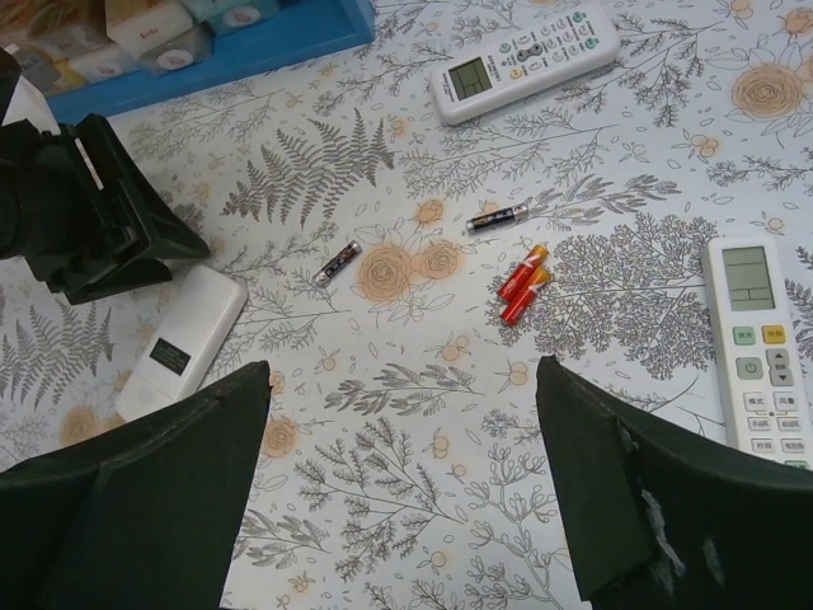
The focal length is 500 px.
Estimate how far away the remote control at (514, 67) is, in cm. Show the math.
Physical size ≈ 13.1 cm
Edge pixels: (436, 101), (614, 25)
Apparent size = √((614 - 436)² + (101 - 25)²) = 194 px
Depth = focal length · physical size / apparent size = 500 · 13.1 / 194 = 33.8 cm
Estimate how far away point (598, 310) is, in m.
0.317
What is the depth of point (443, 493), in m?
0.316
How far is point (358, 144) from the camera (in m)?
0.402
